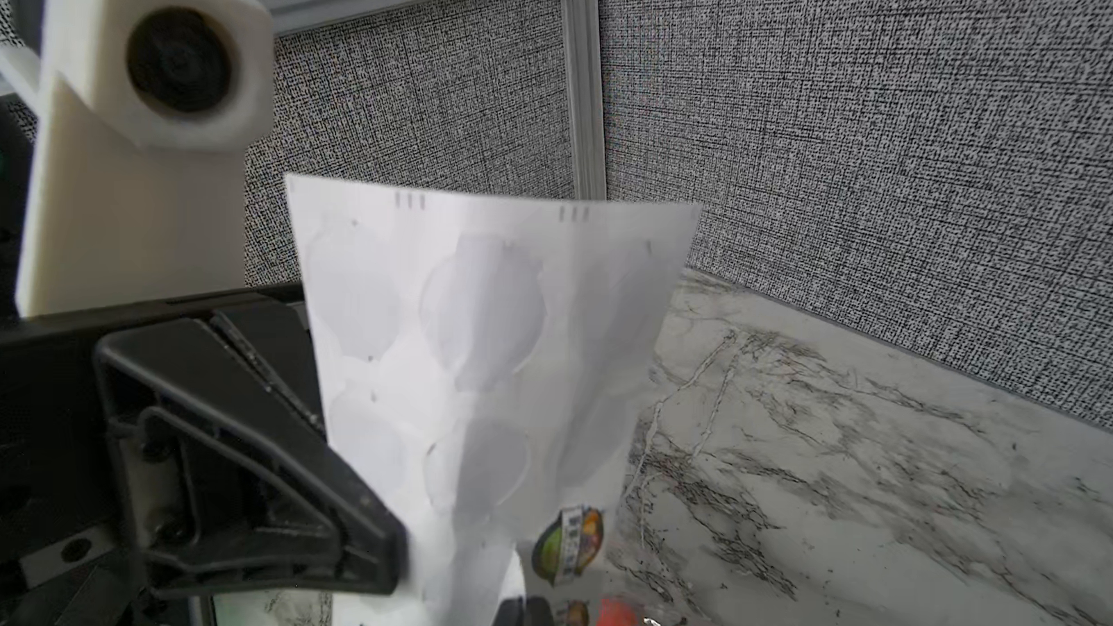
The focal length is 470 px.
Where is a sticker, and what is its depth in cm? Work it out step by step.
Location: (567, 545)
Edge pixels: (542, 577), (597, 510)
Apparent size = sqrt((597 - 542)**2 + (577 - 510)**2) = 87 px
Real size ~ 1.9 cm
Depth = focal length * real size / apparent size = 470 * 1.9 / 87 = 10.3 cm
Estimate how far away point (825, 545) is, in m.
0.388
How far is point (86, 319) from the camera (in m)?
0.107
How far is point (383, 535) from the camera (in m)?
0.088
